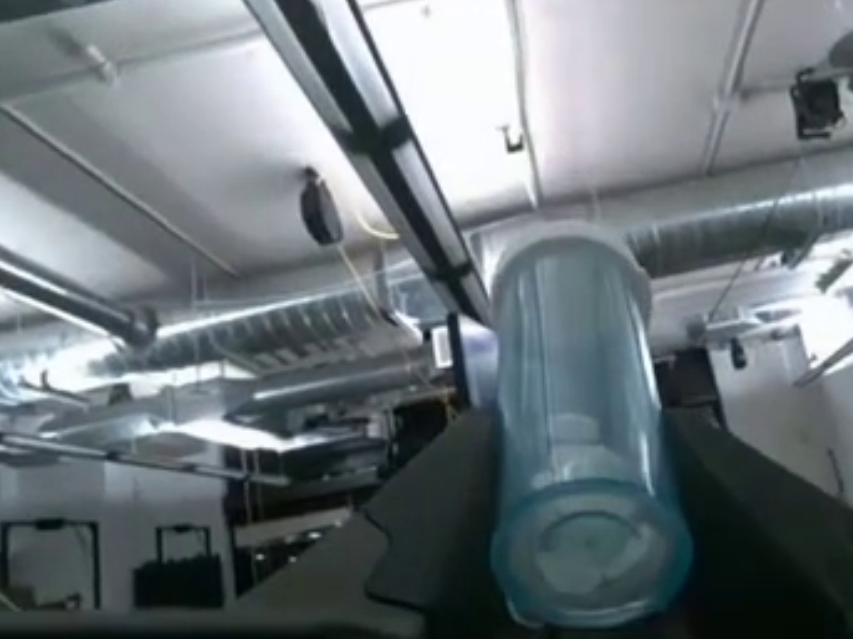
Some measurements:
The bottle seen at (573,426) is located 1.7 centimetres from the end effector's fingertips.
